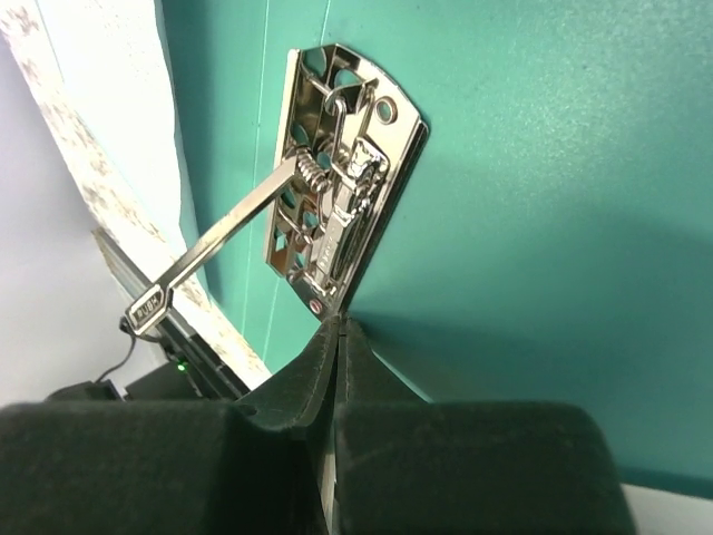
3D dist the flat teal-green folder at [535, 167] to the silver metal clip at [340, 190] - 0.05m
the point at [570, 269] camera range - 0.08m
d(the point at [218, 406], the point at [276, 360]) - 0.21m
farther item, the flat teal-green folder at [535, 167] vs the silver metal clip at [340, 190] - the silver metal clip
